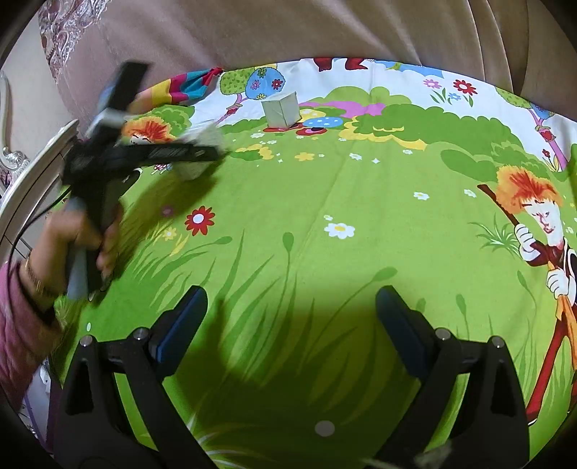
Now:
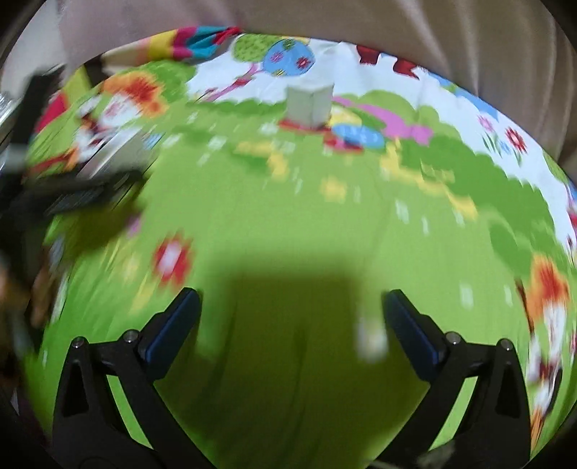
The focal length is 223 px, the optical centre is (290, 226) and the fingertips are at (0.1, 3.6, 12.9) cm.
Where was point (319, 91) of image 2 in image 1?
[285, 98]
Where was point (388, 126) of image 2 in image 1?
[347, 111]
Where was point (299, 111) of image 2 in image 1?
[275, 117]
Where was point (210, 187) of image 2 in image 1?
[221, 176]
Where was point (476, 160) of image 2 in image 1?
[425, 112]
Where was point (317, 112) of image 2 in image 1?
[288, 114]
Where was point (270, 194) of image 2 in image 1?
[262, 168]
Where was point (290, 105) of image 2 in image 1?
[268, 114]
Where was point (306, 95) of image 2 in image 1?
[276, 102]
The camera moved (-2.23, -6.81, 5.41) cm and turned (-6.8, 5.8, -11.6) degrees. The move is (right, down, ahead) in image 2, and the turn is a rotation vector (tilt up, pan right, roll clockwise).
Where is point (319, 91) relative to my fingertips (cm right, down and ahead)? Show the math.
Match in image 1: (285, 98)
Lens distortion: too large to triangulate
Depth by eye: about 17.9 cm
Right of the camera: about 2.7 cm
Down from the camera: about -12.5 cm
From the fingertips = (right, down, depth) - fingertips = (2.7, -12.5, 17.9) - (0.1, 3.6, 12.9) = (2.6, -16.1, 5.0) cm
Between the fingers? no
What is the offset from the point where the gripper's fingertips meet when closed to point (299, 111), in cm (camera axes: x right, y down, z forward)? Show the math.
Match in image 1: (275, 117)
Lens distortion: too large to triangulate
Depth by eye: about 19.4 cm
Right of the camera: about 0.8 cm
Down from the camera: about -11.0 cm
From the fingertips = (right, down, depth) - fingertips = (0.8, -11.0, 19.4) - (0.1, 3.6, 12.9) = (0.7, -14.6, 6.5) cm
Between the fingers? no
